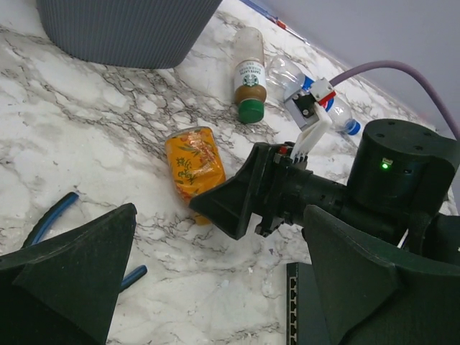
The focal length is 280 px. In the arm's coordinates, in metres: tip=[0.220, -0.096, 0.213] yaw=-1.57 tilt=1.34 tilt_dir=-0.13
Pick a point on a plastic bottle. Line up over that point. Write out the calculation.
Plastic bottle: pixel (286, 78)
Going straight down, the gripper lands at: (136, 260)
Error right in the picture ≈ 0.208 m
Error up in the picture ≈ 0.325 m
Picture right, in the arm's axes = (cos(yaw), sin(yaw)) = (cos(-1.57), sin(-1.57)) = (0.001, -1.000)
Picture up, in the arm's axes = (-sin(yaw), cos(yaw)) = (1.000, 0.001)
Move = error right × picture right + error up × picture up = 0.208 × (0.001, -1.000) + 0.325 × (1.000, 0.001) = (0.325, -0.208) m
Target = tip + move = (0.220, -0.096) + (0.325, -0.208) = (0.545, -0.304) m
Length of the move = √(0.325² + (-0.208)²) = 0.386 m
Lined up before moving (within 0.02 m)? 0.386 ≥ 0.02, so no
